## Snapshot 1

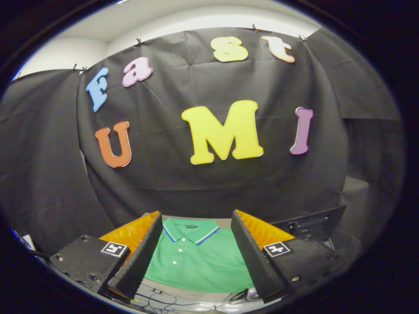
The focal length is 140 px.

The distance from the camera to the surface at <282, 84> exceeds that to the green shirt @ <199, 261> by 34.5 cm.
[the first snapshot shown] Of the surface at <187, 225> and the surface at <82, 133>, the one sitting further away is the surface at <82, 133>.
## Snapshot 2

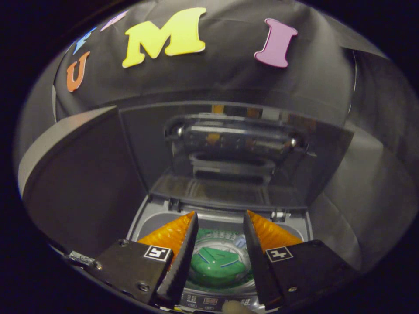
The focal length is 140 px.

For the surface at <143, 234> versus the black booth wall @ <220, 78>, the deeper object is the black booth wall @ <220, 78>.
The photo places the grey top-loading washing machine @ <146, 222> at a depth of 25.3 cm.
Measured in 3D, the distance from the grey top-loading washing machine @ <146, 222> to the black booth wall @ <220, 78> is 57.1 cm.
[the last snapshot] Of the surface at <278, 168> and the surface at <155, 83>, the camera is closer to the surface at <278, 168>.
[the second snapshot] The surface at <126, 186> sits 27.1 cm from the camera.
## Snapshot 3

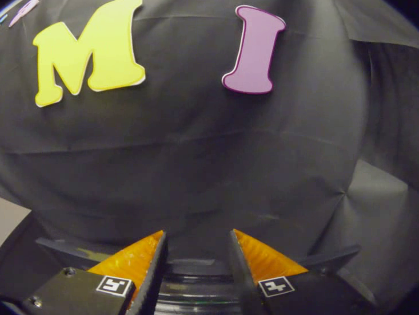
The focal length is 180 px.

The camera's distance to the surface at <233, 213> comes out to 64.8 cm.
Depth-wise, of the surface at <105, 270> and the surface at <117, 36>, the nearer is the surface at <105, 270>.
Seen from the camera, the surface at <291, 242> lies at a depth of 61.3 cm.
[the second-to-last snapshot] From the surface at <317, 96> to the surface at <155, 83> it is 66.6 cm.
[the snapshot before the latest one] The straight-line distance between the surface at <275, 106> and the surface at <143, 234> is 67.4 cm.
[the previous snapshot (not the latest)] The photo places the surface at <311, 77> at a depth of 35.8 cm.
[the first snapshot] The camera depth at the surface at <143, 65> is 59.3 cm.
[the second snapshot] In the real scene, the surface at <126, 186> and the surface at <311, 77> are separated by 74.2 cm, point to point.
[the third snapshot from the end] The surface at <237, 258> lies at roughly 23.1 cm from the camera.
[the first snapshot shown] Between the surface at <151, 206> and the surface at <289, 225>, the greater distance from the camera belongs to the surface at <151, 206>.
